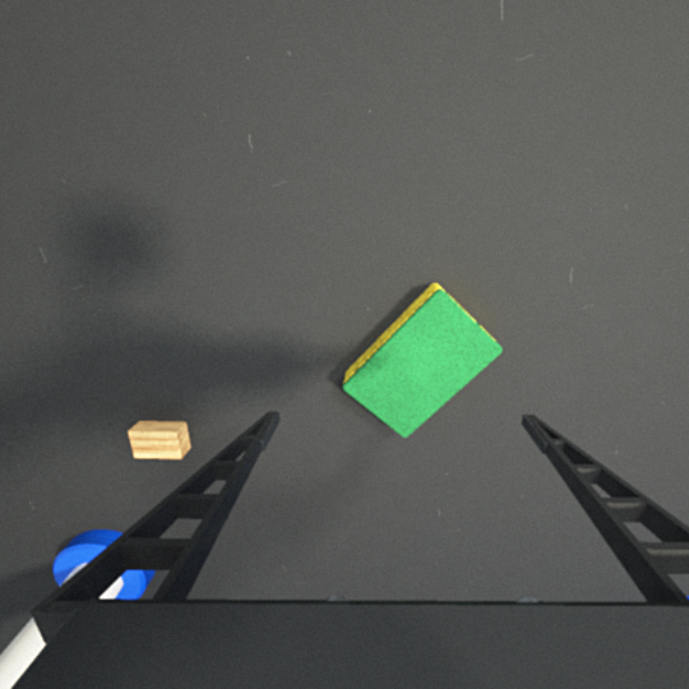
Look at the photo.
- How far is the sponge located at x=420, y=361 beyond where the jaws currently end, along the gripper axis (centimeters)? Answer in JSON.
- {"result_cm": 11.3}
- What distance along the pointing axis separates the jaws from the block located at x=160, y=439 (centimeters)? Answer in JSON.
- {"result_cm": 12.4}
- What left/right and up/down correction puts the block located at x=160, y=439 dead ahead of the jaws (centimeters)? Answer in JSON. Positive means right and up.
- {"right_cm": -19.8, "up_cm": -9.4}
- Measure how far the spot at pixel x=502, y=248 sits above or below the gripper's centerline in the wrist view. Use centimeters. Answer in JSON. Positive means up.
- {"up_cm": 6.3}
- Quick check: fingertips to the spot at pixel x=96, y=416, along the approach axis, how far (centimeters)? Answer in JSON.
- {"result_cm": 14.2}
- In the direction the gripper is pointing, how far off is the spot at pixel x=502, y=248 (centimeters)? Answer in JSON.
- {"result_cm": 14.2}
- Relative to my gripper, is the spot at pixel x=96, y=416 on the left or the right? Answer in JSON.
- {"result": "left"}
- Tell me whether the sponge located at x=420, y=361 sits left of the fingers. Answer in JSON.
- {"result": false}
